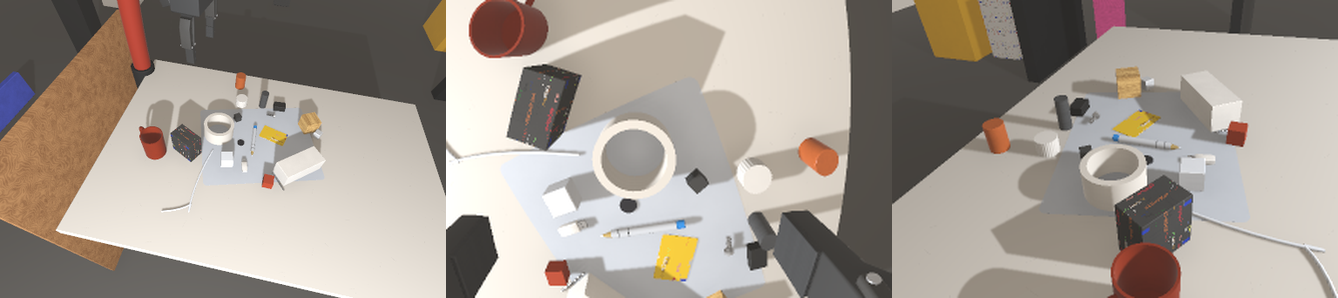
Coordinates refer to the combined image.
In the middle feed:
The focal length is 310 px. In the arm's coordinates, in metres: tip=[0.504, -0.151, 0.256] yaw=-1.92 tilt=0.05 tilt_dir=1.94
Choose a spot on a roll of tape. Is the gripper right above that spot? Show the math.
Roll of tape: pixel (634, 182)
Going straight down, the gripper lands at: (642, 103)
Gap right in the image ≈ -0.009 m
Gap up in the image ≈ -0.097 m
Image right, in the arm's axes = (cos(yaw), sin(yaw)) = (cos(-1.92), sin(-1.92)) = (-0.342, -0.940)
Image up, in the arm's axes = (-sin(yaw), cos(yaw)) = (0.940, -0.342)
Move = gap right × image right + gap up × image up = -0.009 × (-0.342, -0.940) + (-0.097) × (0.940, -0.342) = (-0.088, 0.042) m
Target = tip + move = (0.504, -0.151) + (-0.088, 0.042) = (0.416, -0.109) m
Length of the move = √((-0.088)² + 0.042²) = 0.098 m
Lined up (within 0.02 m)? 0.098 ≥ 0.02, so no
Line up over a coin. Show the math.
Coin: pixel (628, 205)
Going straight down, the gripper lands at: (642, 103)
Gap right in the image ≈ -0.019 m
Gap up in the image ≈ -0.140 m
Image right, in the arm's axes = (cos(yaw), sin(yaw)) = (cos(-1.92), sin(-1.92)) = (-0.342, -0.940)
Image up, in the arm's axes = (-sin(yaw), cos(yaw)) = (0.940, -0.342)
Move = gap right × image right + gap up × image up = -0.019 × (-0.342, -0.940) + (-0.140) × (0.940, -0.342) = (-0.125, 0.066) m
Target = tip + move = (0.504, -0.151) + (-0.125, 0.066) = (0.379, -0.085) m
Length of the move = √((-0.125)² + 0.066²) = 0.141 m
Lined up before the move (within 0.02 m)? 0.141 ≥ 0.02, so no
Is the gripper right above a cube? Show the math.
Cube: pixel (696, 181)
Going straight down, the gripper lands at: (642, 103)
Gap right in the image ≈ 0.070 m
Gap up in the image ≈ -0.096 m
Image right, in the arm's axes = (cos(yaw), sin(yaw)) = (cos(-1.92), sin(-1.92)) = (-0.342, -0.940)
Image up, in the arm's axes = (-sin(yaw), cos(yaw)) = (0.940, -0.342)
Move = gap right × image right + gap up × image up = 0.070 × (-0.342, -0.940) + (-0.096) × (0.940, -0.342) = (-0.114, -0.033) m
Target = tip + move = (0.504, -0.151) + (-0.114, -0.033) = (0.390, -0.184) m
Length of the move = √((-0.114)² + (-0.033)²) = 0.119 m
Lined up (within 0.02 m)? 0.119 ≥ 0.02, so no
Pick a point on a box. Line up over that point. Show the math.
Box: pixel (542, 104)
Going straight down, the gripper lands at: (642, 103)
Gap right in the image ≈ -0.100 m
Gap up in the image ≈ 0.015 m
Image right, in the arm's axes = (cos(yaw), sin(yaw)) = (cos(-1.92), sin(-1.92)) = (-0.342, -0.940)
Image up, in the arm's axes = (-sin(yaw), cos(yaw)) = (0.940, -0.342)
Move = gap right × image right + gap up × image up = -0.100 × (-0.342, -0.940) + 0.015 × (0.940, -0.342) = (0.048, 0.089) m
Target = tip + move = (0.504, -0.151) + (0.048, 0.089) = (0.552, -0.062) m
Length of the move = √(0.048² + 0.089²) = 0.101 m
Lined up before the move (within 0.02 m)? 0.101 ≥ 0.02, so no
